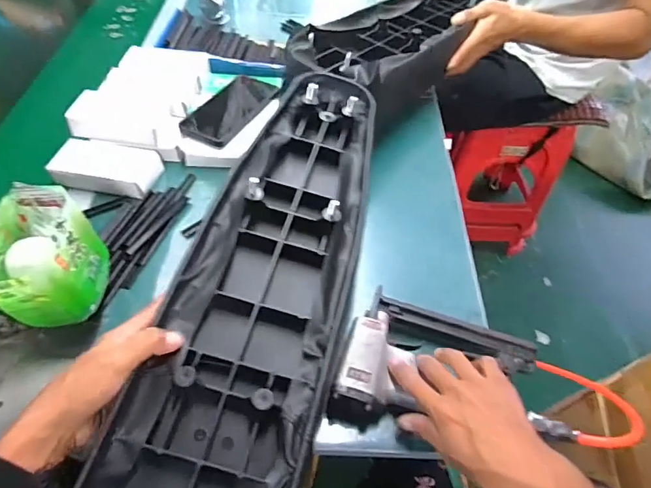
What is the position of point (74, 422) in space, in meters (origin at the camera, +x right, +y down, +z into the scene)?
(-0.182, 0.130, 0.327)

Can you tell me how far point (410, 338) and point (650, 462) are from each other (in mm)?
329

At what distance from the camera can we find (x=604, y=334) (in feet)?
4.600

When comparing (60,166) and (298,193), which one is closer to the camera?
(298,193)

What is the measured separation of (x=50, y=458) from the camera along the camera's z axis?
321 mm

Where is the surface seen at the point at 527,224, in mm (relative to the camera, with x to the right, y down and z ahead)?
(649, -63, 1447)

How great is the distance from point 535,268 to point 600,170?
2.376 feet

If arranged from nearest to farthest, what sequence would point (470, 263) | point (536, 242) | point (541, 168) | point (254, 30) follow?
point (470, 263)
point (541, 168)
point (254, 30)
point (536, 242)

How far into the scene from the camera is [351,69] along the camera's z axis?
0.575m

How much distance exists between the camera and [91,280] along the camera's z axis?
17.31 inches

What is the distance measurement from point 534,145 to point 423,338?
3.199 feet

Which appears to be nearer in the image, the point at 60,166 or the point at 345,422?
the point at 345,422

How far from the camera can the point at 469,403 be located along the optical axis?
1.197 feet

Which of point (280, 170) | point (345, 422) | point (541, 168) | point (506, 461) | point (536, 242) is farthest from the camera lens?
point (536, 242)

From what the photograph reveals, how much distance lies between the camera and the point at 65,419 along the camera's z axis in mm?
321

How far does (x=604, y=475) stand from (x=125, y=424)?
62.3 cm

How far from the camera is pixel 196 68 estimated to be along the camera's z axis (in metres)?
0.717

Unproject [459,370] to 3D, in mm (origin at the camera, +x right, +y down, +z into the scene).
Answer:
(119, 111, 400)

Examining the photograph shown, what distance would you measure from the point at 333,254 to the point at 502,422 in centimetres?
19.9

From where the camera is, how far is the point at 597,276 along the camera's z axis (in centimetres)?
158.1

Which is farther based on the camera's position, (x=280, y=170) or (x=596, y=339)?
(x=596, y=339)

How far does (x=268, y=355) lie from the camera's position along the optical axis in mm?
407

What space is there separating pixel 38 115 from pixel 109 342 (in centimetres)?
86.2
